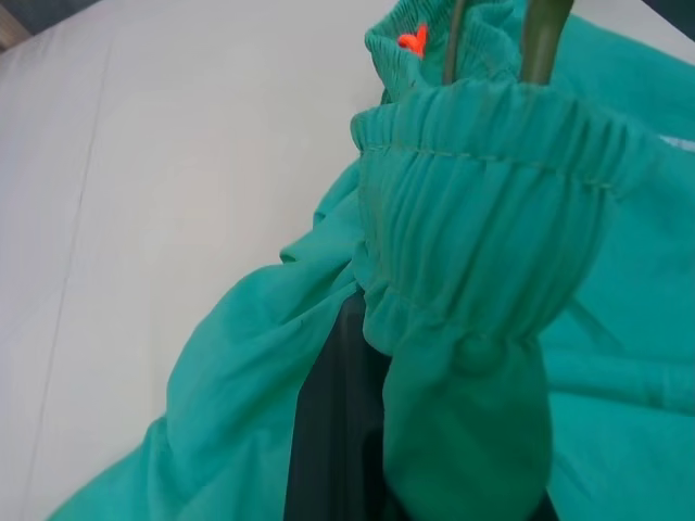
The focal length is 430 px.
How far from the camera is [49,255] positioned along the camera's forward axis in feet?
0.915

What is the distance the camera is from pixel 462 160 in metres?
0.059

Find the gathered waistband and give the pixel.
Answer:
(477, 206)

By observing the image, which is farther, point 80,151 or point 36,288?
point 80,151

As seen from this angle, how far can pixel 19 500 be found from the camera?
0.615 feet

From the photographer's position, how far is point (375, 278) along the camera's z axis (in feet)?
0.238

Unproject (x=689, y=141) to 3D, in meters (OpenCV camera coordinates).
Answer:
(0.135, -0.048, 0.167)

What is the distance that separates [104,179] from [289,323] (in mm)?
265

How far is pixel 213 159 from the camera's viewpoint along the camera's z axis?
26.6 centimetres

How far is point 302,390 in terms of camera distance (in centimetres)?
6.9

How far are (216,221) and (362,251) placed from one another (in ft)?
0.544

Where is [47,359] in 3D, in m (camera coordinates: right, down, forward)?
(-0.161, 0.052, 0.228)

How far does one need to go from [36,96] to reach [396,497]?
532 millimetres

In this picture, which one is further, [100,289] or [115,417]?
[100,289]

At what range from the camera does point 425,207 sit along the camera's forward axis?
6.1 cm

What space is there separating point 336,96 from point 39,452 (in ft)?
0.779

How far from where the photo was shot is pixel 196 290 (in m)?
0.214

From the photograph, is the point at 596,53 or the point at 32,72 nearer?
the point at 596,53

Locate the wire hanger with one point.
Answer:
(541, 39)
